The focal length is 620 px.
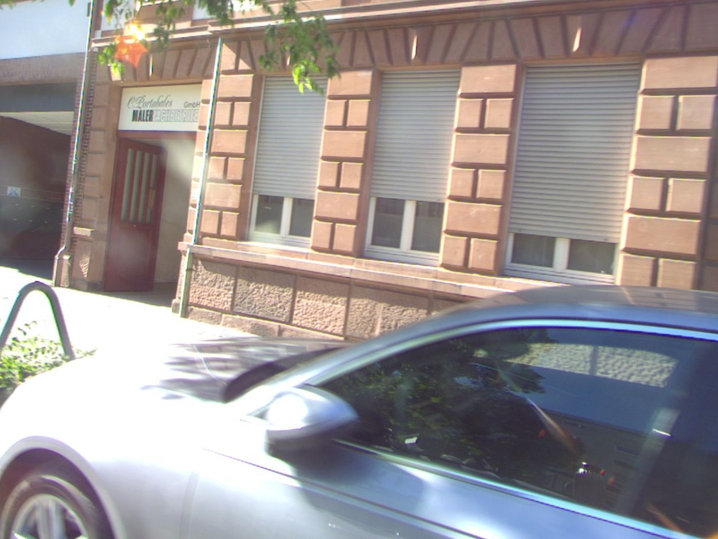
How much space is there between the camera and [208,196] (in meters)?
8.90

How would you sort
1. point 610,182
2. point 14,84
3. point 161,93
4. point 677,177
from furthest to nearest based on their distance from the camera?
point 14,84 > point 161,93 > point 610,182 > point 677,177

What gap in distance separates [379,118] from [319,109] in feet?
3.10

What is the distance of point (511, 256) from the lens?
23.0 feet

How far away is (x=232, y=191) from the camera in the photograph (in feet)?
28.4

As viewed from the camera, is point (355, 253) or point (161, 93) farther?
point (161, 93)

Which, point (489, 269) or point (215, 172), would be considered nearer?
point (489, 269)

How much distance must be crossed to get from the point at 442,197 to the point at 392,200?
0.66m

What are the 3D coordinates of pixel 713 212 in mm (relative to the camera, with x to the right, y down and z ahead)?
(3345, -527, 5950)

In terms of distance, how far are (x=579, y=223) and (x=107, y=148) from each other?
25.3ft

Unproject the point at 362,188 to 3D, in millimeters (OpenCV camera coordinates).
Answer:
(43, -978, 7711)

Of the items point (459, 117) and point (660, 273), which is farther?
point (459, 117)

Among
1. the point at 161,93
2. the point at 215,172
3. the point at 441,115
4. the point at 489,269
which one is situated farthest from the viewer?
the point at 161,93

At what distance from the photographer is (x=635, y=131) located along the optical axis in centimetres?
638

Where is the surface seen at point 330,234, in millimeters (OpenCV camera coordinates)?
(-366, -429, 7873)

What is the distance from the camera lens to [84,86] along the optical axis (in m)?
10.4

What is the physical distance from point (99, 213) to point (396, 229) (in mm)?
5440

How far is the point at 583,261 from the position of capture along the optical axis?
686 centimetres

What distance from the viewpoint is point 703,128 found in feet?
19.4

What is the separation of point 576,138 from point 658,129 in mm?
816

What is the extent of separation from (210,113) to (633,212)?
5961 millimetres

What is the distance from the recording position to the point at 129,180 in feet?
35.9

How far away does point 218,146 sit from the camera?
8.79m
